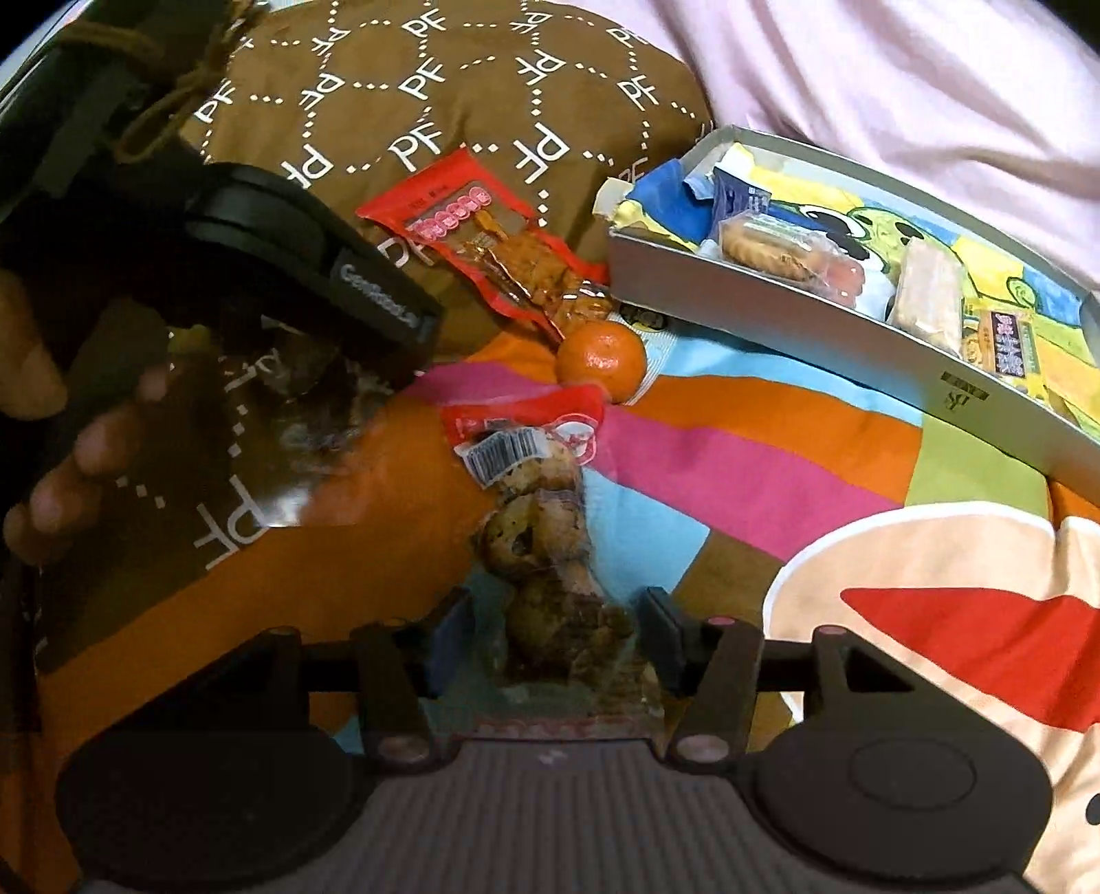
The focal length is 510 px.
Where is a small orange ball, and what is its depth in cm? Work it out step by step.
Pixel: (601, 352)
Endpoints: (561, 343), (645, 373)
Size in pixels = sqrt((645 - 561)^2 + (373 - 343)^2) = 89 px
Real size: about 3.6 cm
Distance = focal length * real size / size in pixels = 510 * 3.6 / 89 = 20.6 cm
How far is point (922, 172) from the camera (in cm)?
26.8
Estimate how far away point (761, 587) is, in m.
0.159
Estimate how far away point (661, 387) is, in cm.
21.5
